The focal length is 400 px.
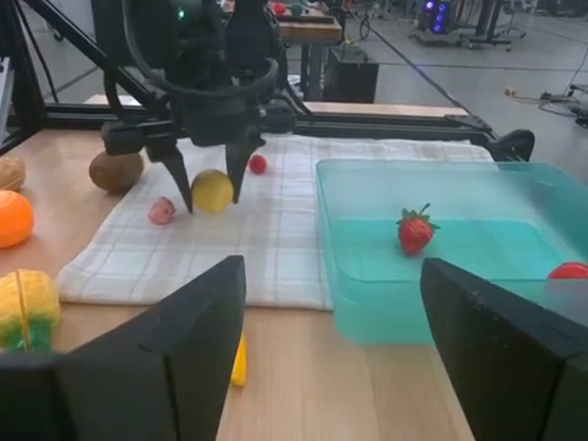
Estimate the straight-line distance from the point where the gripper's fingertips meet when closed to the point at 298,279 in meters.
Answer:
0.24

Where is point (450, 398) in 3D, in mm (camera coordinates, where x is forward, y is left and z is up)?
(266, -105, -120)

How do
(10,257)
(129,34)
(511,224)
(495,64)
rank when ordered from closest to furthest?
(129,34) → (10,257) → (511,224) → (495,64)

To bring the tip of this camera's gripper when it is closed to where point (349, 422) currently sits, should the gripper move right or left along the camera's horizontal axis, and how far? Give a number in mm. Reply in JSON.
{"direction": "right", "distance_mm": 25}

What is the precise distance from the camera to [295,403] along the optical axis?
26.0 centimetres

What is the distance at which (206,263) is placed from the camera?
36.5 centimetres

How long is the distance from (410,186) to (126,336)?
39.6cm

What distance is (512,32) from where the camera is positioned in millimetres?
5302

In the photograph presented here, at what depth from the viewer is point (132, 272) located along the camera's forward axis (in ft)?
1.15

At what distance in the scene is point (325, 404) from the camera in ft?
0.85

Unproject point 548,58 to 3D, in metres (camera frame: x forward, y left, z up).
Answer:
(5.006, -3.233, 2.063)

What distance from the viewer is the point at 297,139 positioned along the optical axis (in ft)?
2.01

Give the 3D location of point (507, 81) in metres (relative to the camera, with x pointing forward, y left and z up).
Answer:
(4.173, -2.261, 1.470)

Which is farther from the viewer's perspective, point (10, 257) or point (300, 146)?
point (300, 146)

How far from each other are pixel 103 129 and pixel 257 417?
268mm

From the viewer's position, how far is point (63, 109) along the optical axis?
65.6cm

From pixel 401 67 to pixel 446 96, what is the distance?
1136 millimetres

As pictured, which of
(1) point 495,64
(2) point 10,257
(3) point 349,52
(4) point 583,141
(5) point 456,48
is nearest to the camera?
(2) point 10,257

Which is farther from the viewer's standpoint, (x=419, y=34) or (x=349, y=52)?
(x=419, y=34)

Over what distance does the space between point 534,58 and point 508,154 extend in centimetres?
546.2

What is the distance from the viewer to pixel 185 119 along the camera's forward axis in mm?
330

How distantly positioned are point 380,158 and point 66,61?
3.69m

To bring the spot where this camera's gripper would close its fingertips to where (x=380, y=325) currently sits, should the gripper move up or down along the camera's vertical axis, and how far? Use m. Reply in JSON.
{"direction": "down", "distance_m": 0.057}

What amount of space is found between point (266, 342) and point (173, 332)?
24.6 centimetres

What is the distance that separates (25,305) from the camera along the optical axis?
27.1 cm

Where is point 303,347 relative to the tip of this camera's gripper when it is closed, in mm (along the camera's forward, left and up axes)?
(189, 3, -77)

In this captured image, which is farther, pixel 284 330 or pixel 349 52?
pixel 349 52
